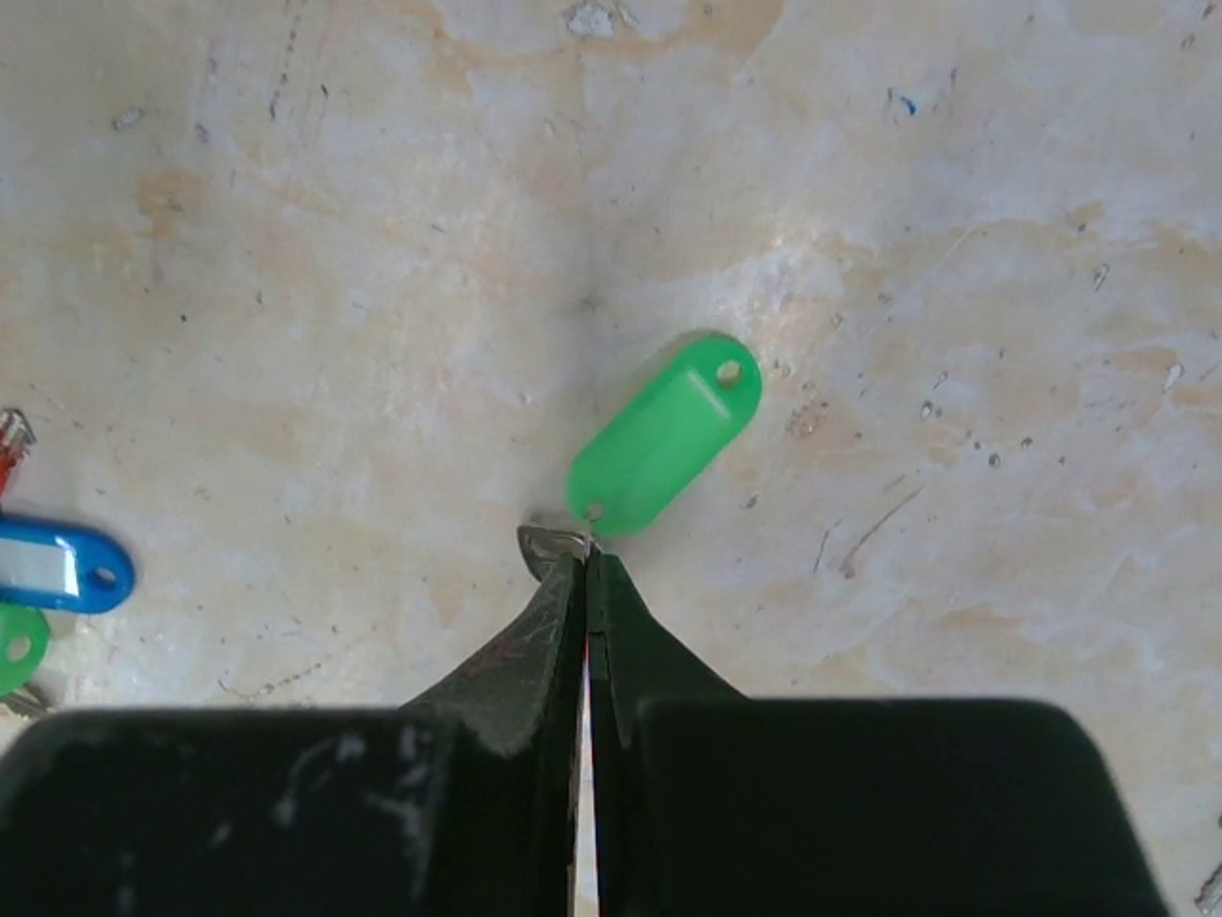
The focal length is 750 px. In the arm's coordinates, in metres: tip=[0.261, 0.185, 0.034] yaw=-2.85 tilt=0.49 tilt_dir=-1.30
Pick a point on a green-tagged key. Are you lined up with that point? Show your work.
Green-tagged key: at (701, 400)
Where the gripper would land: (592, 522)
Gap right in the image ≈ 0.023 m
Gap up in the image ≈ 0.030 m
Image right, in the arm's axes = (cos(yaw), sin(yaw)) = (cos(-2.85), sin(-2.85)) = (-0.958, -0.287)
Image up, in the arm's axes = (-sin(yaw), cos(yaw)) = (0.287, -0.958)
Move = gap right * image right + gap up * image up = 0.023 * (-0.958, -0.287) + 0.030 * (0.287, -0.958) = (-0.013, -0.035) m
Target = tip + move = (0.261, 0.185) + (-0.013, -0.035) = (0.248, 0.150) m
Distance to move = sqrt((-0.013)^2 + (-0.035)^2) = 0.037 m
Lined up (within 0.02 m)? 0.037 >= 0.02, so no
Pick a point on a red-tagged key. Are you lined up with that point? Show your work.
Red-tagged key: at (14, 428)
Where the gripper would land: (592, 522)
Gap right in the image ≈ -0.124 m
Gap up in the image ≈ 0.021 m
Image right, in the arm's axes = (cos(yaw), sin(yaw)) = (cos(-2.85), sin(-2.85)) = (-0.958, -0.287)
Image up, in the arm's axes = (-sin(yaw), cos(yaw)) = (0.287, -0.958)
Move = gap right * image right + gap up * image up = -0.124 * (-0.958, -0.287) + 0.021 * (0.287, -0.958) = (0.125, 0.015) m
Target = tip + move = (0.261, 0.185) + (0.125, 0.015) = (0.386, 0.200) m
Distance to move = sqrt(0.125^2 + 0.015^2) = 0.126 m
Lined up (within 0.02 m)? 0.126 >= 0.02, so no
